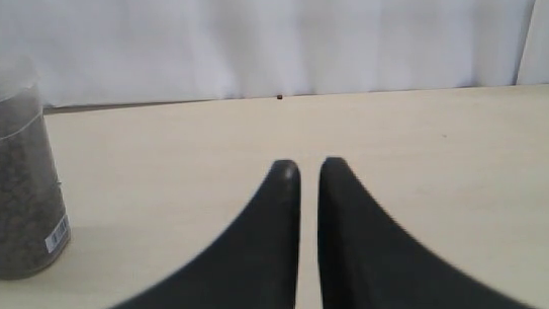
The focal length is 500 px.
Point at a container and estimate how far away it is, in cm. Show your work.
Pixel: (20, 228)
Edge pixels: (19, 58), (19, 278)
Apparent size = 278 - 58 = 220 px
Actual size ~ 17.9 cm
Distance from the camera = focal length * actual size / apparent size = 500 * 17.9 / 220 = 40.7 cm
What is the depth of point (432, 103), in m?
0.68
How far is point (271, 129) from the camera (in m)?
0.64
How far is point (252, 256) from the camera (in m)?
0.07
